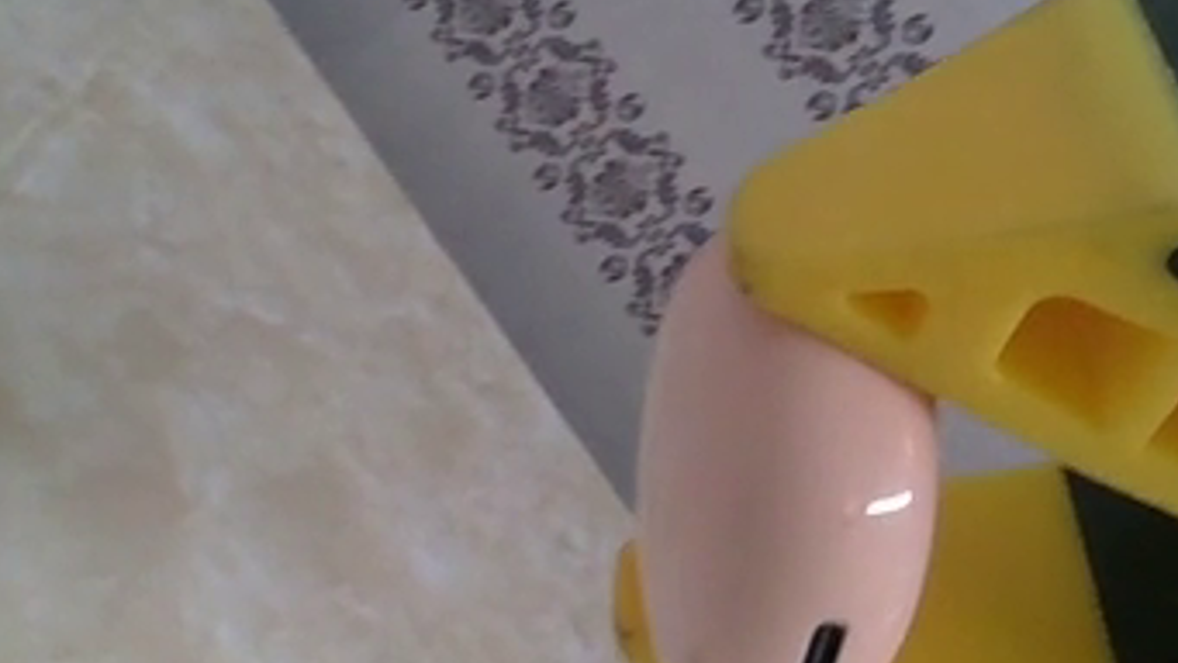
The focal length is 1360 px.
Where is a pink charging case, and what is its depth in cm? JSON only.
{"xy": [792, 464], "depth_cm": 11.2}
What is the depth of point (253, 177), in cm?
54.9
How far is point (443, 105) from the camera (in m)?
0.725
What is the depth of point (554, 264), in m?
0.718
